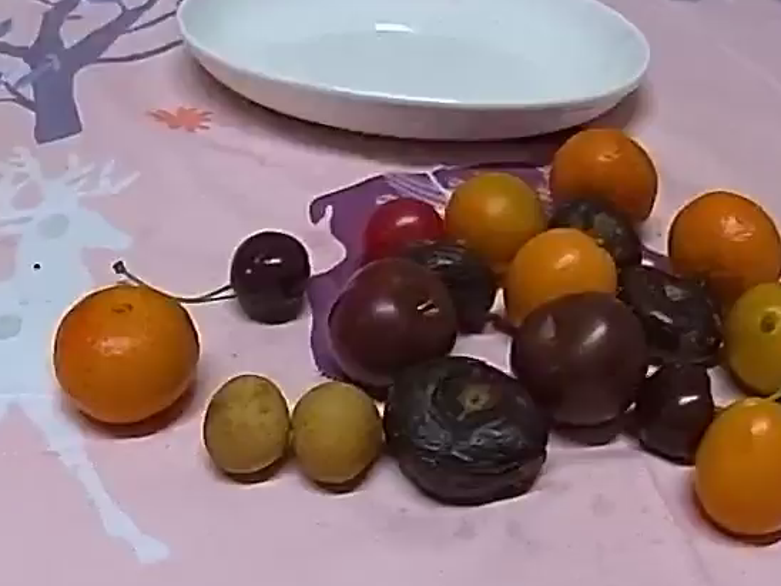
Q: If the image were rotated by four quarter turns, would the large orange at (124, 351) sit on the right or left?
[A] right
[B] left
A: B
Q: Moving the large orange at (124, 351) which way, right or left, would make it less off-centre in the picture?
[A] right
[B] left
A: A
